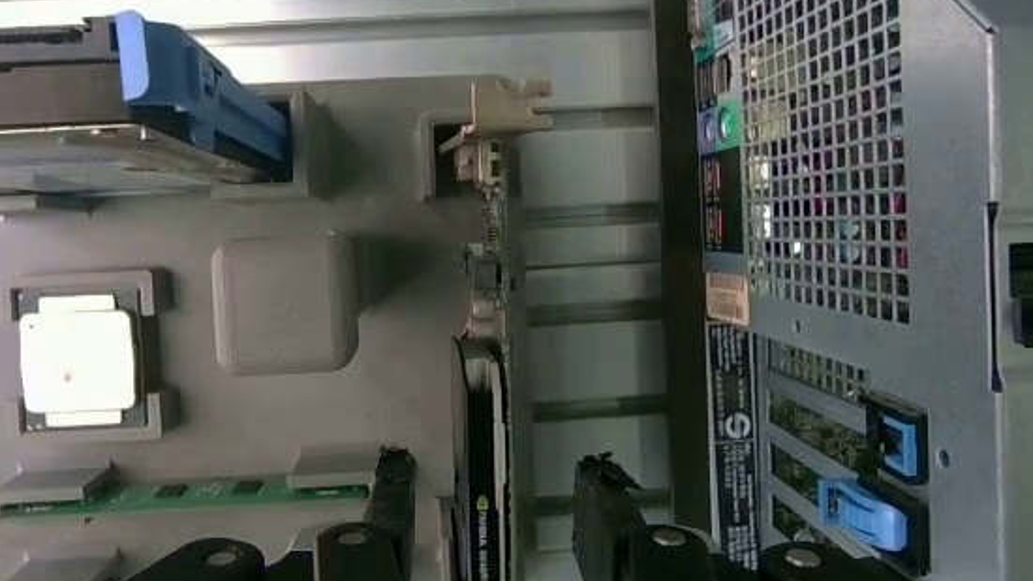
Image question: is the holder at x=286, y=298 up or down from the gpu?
Up

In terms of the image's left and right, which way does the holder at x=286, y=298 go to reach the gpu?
Right

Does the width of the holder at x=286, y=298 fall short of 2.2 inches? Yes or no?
Yes

